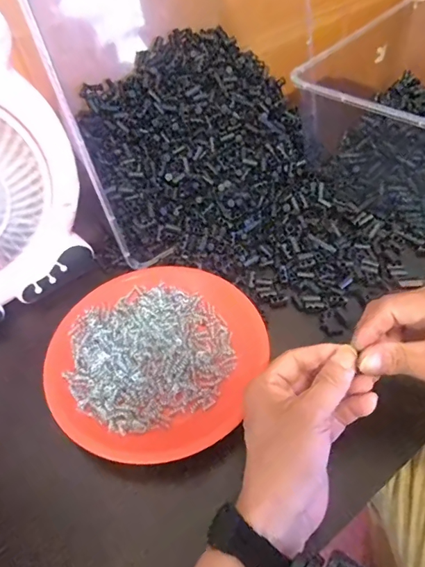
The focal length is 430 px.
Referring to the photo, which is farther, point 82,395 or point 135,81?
point 135,81

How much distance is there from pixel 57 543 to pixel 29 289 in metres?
0.241

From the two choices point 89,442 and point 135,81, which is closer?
point 89,442

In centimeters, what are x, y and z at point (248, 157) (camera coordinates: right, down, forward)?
(4.3, -15.1, 51.6)

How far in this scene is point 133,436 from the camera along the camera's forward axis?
352mm

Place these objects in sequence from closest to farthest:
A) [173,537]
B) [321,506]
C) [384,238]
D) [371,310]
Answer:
[321,506], [371,310], [173,537], [384,238]

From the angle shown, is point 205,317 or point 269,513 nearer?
point 269,513

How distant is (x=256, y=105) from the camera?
0.525 m

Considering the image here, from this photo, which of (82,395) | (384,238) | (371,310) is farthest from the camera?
(384,238)

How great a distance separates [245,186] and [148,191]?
11.3 centimetres

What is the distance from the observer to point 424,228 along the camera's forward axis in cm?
48.9

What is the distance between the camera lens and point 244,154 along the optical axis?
516mm

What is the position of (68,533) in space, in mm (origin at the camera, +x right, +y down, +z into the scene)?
(-132, 229, 395)

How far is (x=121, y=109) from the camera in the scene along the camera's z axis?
1.666 ft

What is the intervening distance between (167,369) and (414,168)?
1.261ft

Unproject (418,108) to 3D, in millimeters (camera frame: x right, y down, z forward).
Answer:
(277, -236, 579)

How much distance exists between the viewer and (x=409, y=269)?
45.8cm

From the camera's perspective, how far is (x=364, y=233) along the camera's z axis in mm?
491

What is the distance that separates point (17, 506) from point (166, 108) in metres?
0.444

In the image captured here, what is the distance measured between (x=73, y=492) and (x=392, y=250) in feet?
1.365

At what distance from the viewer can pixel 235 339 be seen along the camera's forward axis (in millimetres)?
407

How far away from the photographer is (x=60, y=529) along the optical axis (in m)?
0.393

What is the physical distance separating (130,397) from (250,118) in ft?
1.159
